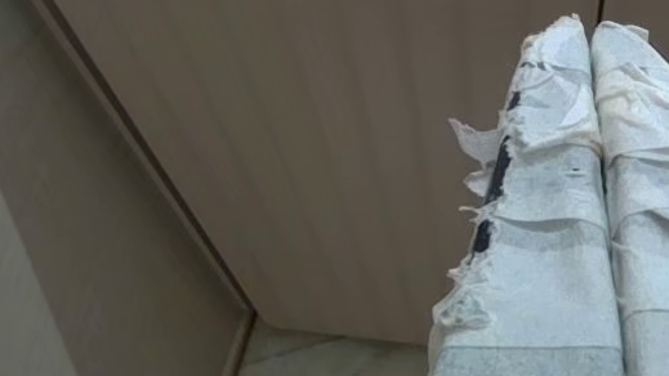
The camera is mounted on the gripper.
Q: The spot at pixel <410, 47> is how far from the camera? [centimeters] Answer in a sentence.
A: Looking through the camera, the spot at pixel <410, 47> is about 64.4 cm away.
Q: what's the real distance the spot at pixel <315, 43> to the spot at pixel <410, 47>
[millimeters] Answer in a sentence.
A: The direct distance between the spot at pixel <315, 43> and the spot at pixel <410, 47> works out to 76 mm.
